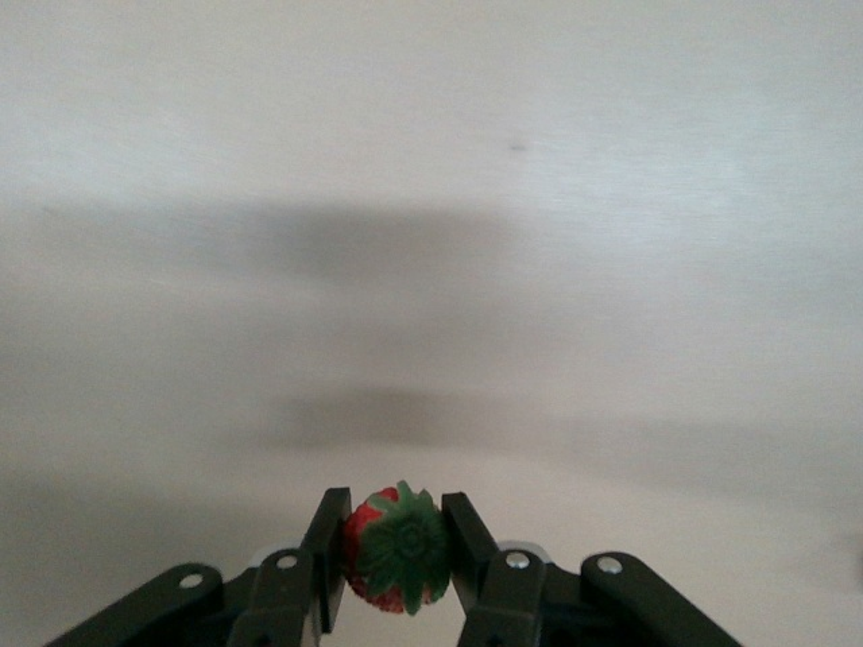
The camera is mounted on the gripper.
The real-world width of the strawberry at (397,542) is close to 2.8 cm.
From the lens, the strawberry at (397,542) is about 13.3 cm away.
